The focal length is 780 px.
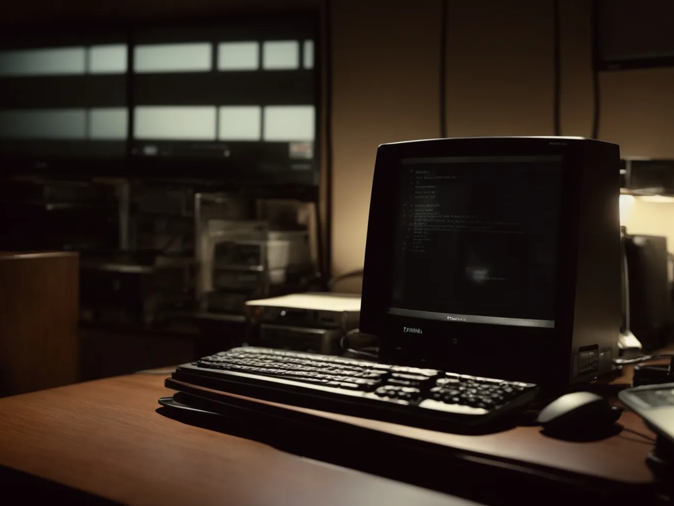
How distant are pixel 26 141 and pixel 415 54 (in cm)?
155

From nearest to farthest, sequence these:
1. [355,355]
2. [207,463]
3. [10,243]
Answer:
[207,463] < [355,355] < [10,243]

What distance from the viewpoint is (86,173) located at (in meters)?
2.77

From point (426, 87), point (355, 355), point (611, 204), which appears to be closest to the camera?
point (611, 204)

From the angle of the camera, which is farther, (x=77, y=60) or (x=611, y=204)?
(x=77, y=60)

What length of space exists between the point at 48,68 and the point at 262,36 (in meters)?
0.94

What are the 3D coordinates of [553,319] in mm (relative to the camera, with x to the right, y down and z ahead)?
(345, 105, 1218)

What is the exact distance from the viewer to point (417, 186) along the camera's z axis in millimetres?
1387

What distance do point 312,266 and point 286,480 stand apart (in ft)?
4.45

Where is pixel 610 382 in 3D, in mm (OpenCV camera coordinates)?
(499, 237, 1388)

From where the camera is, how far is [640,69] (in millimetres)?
1826

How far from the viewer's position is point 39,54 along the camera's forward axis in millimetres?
2891

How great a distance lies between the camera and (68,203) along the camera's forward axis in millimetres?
2561

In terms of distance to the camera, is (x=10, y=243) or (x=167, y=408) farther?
(x=10, y=243)

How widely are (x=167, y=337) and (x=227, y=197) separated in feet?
1.56

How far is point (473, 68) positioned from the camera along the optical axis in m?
2.07

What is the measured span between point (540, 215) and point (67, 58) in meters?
2.10

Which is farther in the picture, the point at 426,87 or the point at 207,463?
the point at 426,87

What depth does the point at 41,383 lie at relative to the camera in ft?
6.26

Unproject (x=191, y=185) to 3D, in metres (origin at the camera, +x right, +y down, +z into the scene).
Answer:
(-0.45, -0.21, 2.48)

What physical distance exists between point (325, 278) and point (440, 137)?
1.68ft

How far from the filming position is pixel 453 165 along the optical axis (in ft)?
4.42

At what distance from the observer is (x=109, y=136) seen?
2702 mm
